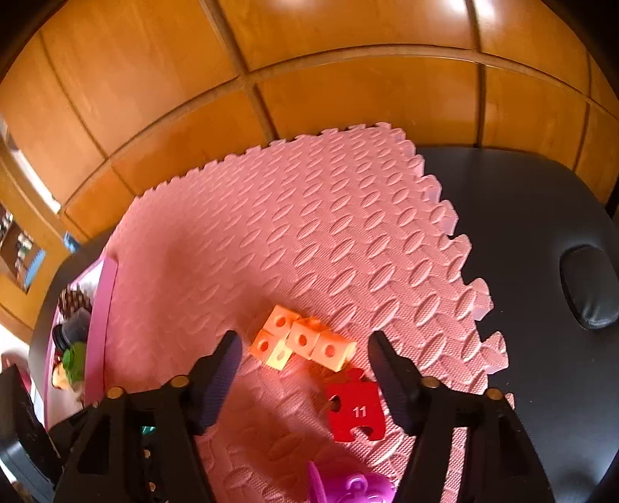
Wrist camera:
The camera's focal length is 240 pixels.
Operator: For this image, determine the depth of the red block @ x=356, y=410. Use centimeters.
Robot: 12 centimeters
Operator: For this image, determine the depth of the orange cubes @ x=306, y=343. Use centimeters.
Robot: 15 centimeters
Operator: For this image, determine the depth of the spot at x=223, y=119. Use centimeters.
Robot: 33 centimeters
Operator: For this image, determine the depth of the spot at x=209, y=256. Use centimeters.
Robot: 25 centimeters
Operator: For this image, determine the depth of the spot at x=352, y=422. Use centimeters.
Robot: 11 centimeters
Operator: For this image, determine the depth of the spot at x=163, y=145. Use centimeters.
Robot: 36 centimeters
